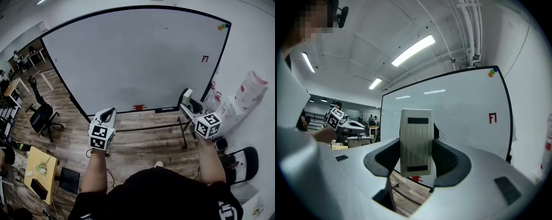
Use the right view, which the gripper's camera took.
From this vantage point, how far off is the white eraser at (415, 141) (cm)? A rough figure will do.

9 cm

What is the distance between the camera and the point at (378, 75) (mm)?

3197 mm

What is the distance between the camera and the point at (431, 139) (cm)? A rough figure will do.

9 cm

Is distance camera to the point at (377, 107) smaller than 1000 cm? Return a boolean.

true

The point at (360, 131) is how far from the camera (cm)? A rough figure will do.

26 cm

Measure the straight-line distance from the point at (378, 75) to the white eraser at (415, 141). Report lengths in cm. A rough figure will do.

419 cm

